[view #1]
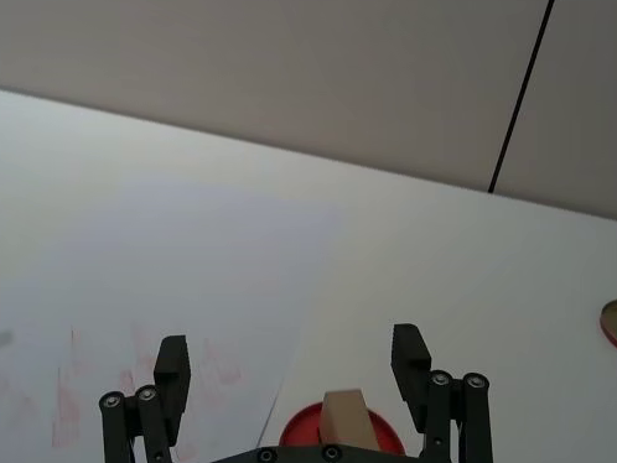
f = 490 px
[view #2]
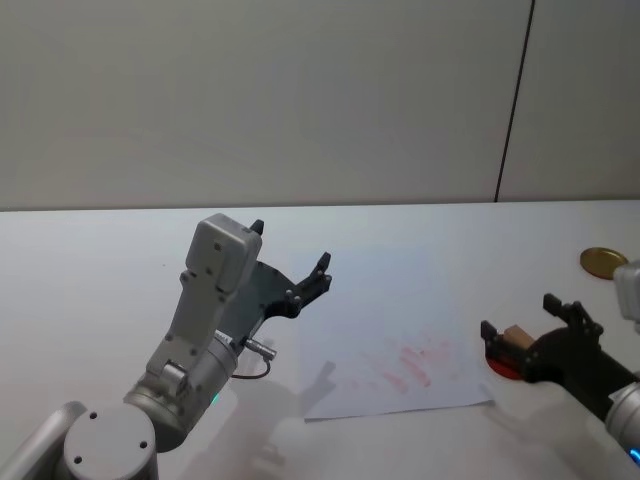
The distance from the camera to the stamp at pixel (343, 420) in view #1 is 218 mm.
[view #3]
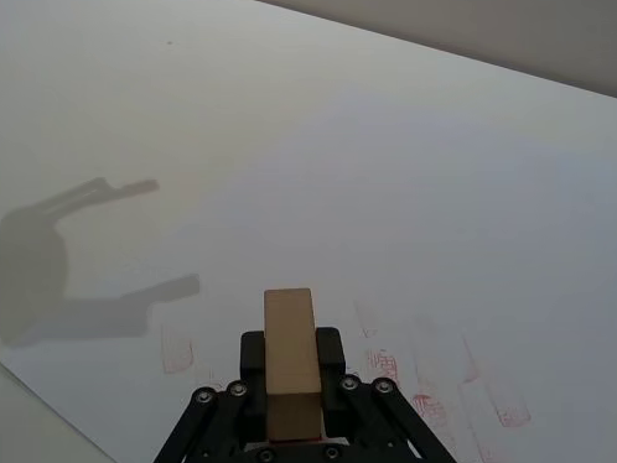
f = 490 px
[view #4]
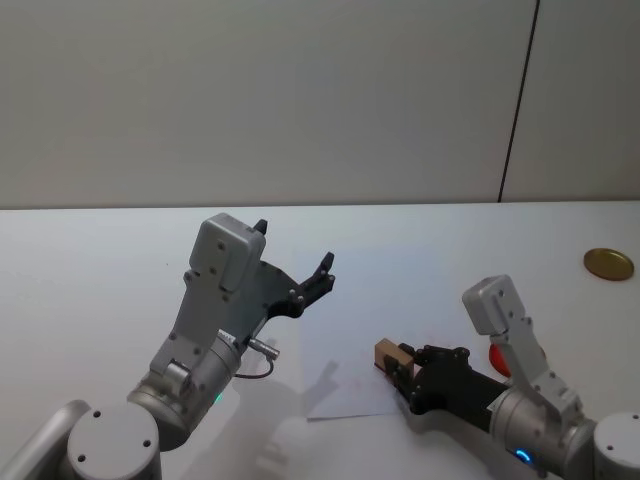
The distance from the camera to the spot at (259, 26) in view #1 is 477 mm.
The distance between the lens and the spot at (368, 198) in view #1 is 470 mm.
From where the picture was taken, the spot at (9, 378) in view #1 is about 267 mm away.
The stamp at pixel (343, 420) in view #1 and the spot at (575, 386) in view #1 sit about 181 mm from each other.
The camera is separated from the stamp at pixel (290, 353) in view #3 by 160 mm.
